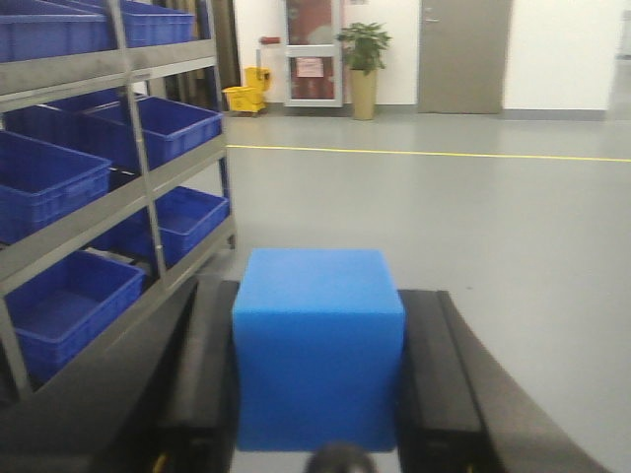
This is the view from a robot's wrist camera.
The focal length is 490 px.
does the camera sit more than 0.051m from the blue block at [317, 344]
=> yes
does the camera sit more than 7m from the point at [548, 187]
=> no
does the camera sit more than 1m from the point at [427, 276]
=> yes
does the camera sit more than 0.1m from the point at [186, 376]
=> no
does the camera sit more than 4m from the point at [514, 258]
=> no
does the camera sit more than 0.12m from the point at [307, 349]
=> no
Tell me how far into the scene the point at [48, 46] sits, measured from the camera. I need it in meters. Round it. Tell me briefly.
=> It's 1.2m away.
